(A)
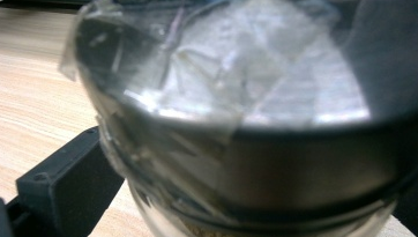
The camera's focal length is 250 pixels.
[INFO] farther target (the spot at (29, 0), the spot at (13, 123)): The spot at (29, 0)
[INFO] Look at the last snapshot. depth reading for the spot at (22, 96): 22.3 centimetres
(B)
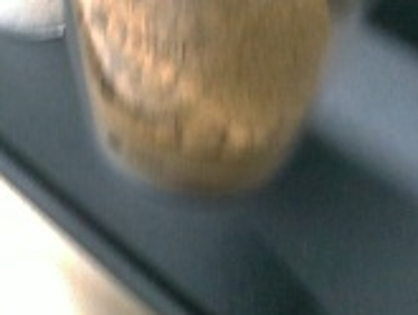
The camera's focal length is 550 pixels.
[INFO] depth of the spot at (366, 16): 23.5 centimetres
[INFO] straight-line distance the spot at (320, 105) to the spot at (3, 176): 12.2 centimetres
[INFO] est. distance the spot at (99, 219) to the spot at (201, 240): 3.6 centimetres
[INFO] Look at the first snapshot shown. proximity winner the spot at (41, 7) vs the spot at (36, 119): The spot at (36, 119)
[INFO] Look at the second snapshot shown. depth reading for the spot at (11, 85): 20.8 centimetres
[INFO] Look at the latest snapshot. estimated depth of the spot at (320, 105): 21.8 centimetres
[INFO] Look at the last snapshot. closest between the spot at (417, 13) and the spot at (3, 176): The spot at (3, 176)
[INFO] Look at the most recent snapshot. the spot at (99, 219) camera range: 19.3 centimetres
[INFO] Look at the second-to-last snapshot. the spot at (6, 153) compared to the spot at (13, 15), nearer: The spot at (6, 153)
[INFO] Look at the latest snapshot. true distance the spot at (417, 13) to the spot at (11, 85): 17.0 centimetres
